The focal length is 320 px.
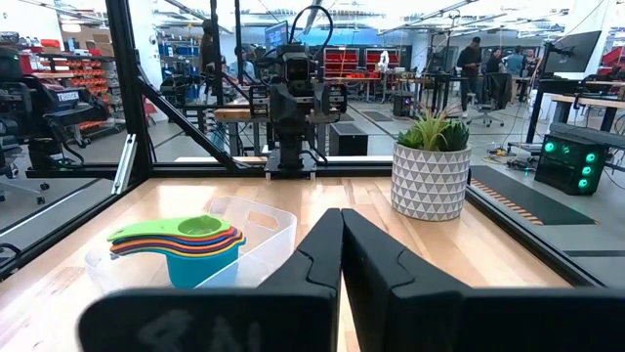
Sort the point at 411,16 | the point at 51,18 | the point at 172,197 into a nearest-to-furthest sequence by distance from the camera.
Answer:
the point at 172,197 → the point at 51,18 → the point at 411,16

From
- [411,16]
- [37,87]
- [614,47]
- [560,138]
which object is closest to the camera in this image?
[37,87]

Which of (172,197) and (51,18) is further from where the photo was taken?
(51,18)

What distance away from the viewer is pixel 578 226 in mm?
2284

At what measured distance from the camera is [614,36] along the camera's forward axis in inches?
127.45

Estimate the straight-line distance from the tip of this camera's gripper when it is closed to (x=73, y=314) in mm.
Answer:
384

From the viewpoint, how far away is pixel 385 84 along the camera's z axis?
5.107 m

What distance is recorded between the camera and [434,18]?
188.06 inches

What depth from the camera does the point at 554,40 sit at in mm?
3456

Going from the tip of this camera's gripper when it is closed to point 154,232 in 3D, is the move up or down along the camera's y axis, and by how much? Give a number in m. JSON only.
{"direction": "down", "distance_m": 0.046}

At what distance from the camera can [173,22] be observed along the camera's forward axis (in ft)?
14.970

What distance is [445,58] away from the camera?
16.026ft

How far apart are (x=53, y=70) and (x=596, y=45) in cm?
589.8

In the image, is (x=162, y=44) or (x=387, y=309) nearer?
(x=387, y=309)

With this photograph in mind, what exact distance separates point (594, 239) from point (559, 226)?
0.688 ft

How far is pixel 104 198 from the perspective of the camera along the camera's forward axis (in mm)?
643

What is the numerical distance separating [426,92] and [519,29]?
156.5 cm

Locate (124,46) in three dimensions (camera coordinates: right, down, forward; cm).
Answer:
(-40.8, -27.9, 68.2)

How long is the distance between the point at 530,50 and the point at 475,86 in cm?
88.6

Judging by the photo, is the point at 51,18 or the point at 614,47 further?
the point at 51,18

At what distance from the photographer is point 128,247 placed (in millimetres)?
353

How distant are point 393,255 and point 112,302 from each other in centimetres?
5.4

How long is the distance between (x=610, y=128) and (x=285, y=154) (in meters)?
3.668

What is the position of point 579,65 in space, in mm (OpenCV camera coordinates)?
(2756, -1122, 3207)

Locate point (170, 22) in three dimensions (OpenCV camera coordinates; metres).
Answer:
(-2.054, -2.204, 4.561)

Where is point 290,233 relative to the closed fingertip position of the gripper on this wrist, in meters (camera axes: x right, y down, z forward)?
(-0.034, 0.047, 0.246)

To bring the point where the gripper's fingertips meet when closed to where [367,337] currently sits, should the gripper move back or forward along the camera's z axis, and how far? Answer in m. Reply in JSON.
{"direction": "back", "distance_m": 0.034}
